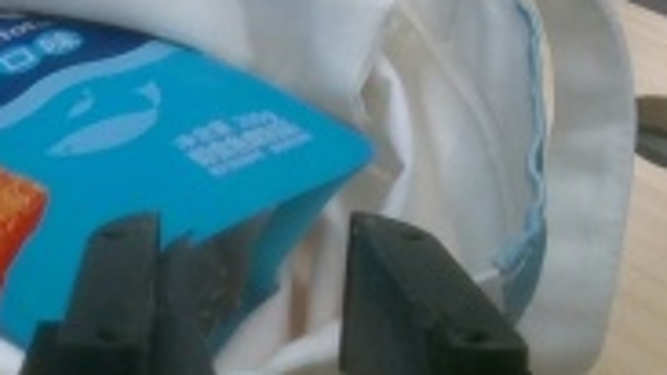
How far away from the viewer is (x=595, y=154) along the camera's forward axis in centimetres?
23.8

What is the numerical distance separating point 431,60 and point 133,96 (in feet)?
0.273

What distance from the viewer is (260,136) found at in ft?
0.694

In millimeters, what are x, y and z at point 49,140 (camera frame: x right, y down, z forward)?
(-74, -13, 199)

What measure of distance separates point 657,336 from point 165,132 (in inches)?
7.54

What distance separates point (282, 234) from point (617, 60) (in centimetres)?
10.5

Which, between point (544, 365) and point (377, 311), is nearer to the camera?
point (377, 311)

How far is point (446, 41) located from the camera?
0.743ft

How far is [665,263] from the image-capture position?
32.0 centimetres

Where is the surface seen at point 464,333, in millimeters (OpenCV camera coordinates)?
(12, 14, 79)

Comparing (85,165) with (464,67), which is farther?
(464,67)

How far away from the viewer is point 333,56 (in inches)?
9.18

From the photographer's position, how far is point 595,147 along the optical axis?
0.780ft

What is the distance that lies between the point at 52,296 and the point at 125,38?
0.109 m

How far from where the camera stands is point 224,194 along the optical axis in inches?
7.37

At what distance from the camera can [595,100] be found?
9.37 inches

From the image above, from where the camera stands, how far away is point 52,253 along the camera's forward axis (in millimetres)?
169

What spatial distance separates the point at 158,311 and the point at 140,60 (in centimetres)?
16.5

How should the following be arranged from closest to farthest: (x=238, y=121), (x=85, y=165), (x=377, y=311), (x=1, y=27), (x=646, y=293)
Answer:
(x=377, y=311), (x=85, y=165), (x=238, y=121), (x=1, y=27), (x=646, y=293)

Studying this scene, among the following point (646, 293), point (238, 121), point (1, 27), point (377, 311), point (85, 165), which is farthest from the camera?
point (646, 293)

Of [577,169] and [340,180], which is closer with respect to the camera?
[340,180]

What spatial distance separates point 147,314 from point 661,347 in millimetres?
255

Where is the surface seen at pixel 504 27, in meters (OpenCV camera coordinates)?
(0.041, -0.039, 0.209)
